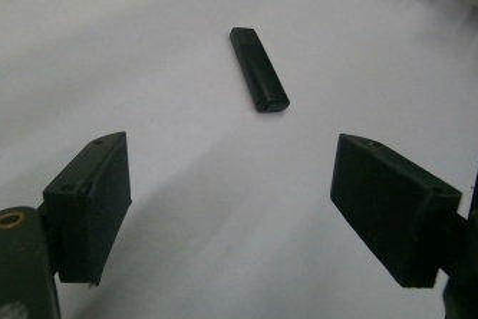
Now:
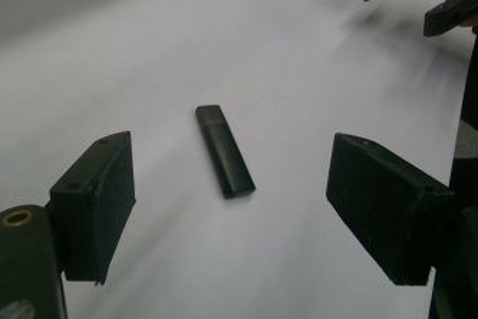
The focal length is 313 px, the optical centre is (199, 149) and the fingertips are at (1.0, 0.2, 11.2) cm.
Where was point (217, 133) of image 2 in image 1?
[252, 52]
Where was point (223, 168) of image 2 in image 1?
[257, 81]
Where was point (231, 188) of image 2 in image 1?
[266, 98]
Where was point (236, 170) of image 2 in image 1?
[270, 83]
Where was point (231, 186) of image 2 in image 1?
[266, 95]
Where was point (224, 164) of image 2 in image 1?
[258, 78]
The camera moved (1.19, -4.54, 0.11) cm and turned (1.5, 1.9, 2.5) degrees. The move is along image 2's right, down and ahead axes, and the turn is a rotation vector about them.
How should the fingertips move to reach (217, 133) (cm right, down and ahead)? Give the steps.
Same point in image 1: (252, 52)
Lens distortion: small
Without the rotation = (252, 52) rotated by (-1.5, -1.9, -2.5) degrees = (237, 59)
Shift in y = 59 - 133 = -74 px
Pixels from centre = 59 - 149 = -90 px
Depth = (focal length × move down - pixels from centre × move ahead) / shift = (313 × (-4.54) - (-90) × 0.11) / (-74) = (-1421.02 - (-9.9)) / (-74) = -1411.12 / (-74) = 19.1 cm
Right of the camera = (x - centre x) × depth / focal length = (217 - 199) × 19.1 / 313 = 1.1 cm
Down from the camera = (y - centre y) × depth / focal length = (133 - 149) × 19.1 / 313 = -1.0 cm
Offset = (right, down, depth) - fingertips = (1.1, -1.0, 19.1) - (1.0, 0.2, 11.2) = (0.1, -1.2, 7.9) cm
Between the fingers? no
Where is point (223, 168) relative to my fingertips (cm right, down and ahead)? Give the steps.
Same point in image 1: (257, 81)
Lens distortion: small
Without the rotation = (257, 81) rotated by (-1.5, -1.9, -2.5) degrees = (243, 88)
Shift in y = 88 - 168 = -80 px
Pixels from centre = 88 - 149 = -61 px
Depth = (focal length × move down - pixels from centre × move ahead) / shift = (313 × (-4.54) - (-61) × 0.11) / (-80) = (-1421.02 - (-6.71)) / (-80) = -1414.31 / (-80) = 17.7 cm
Right of the camera = (x - centre x) × depth / focal length = (223 - 199) × 17.7 / 313 = 1.4 cm
Down from the camera = (y - centre y) × depth / focal length = (168 - 149) × 17.7 / 313 = 1.1 cm
Offset = (right, down, depth) - fingertips = (1.4, 1.1, 17.7) - (1.0, 0.2, 11.2) = (0.4, 0.9, 6.5) cm
Between the fingers? no
